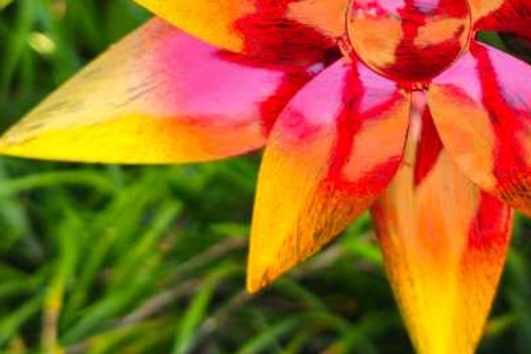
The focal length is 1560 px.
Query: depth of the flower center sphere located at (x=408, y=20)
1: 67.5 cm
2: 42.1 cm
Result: 2
